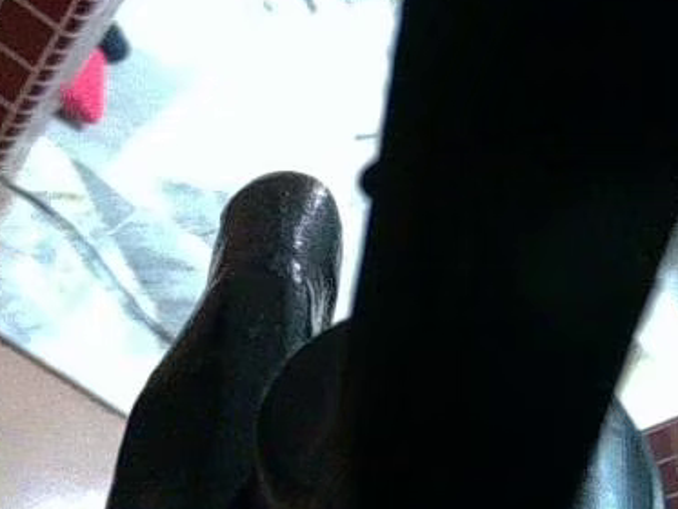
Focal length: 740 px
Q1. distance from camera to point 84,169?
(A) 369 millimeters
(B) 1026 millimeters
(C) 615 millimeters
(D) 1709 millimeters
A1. (B)

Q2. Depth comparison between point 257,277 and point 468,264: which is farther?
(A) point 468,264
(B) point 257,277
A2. (B)

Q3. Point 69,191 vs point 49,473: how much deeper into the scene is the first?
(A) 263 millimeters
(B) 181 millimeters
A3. (B)

